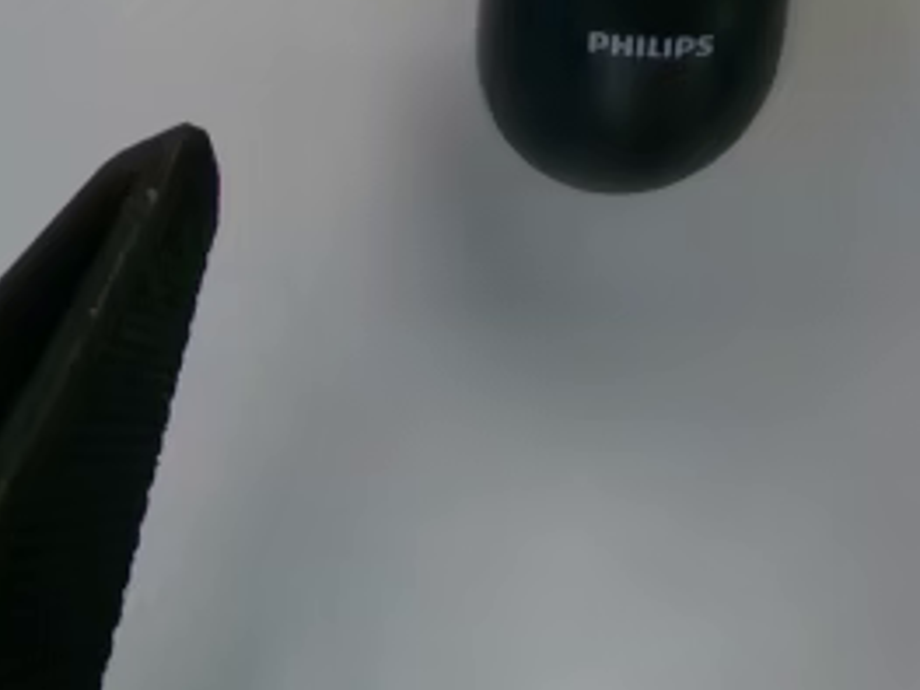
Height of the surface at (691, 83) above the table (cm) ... 3.4
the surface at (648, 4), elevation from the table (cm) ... 3.7
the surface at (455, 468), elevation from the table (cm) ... 0.0
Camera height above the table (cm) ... 21.2
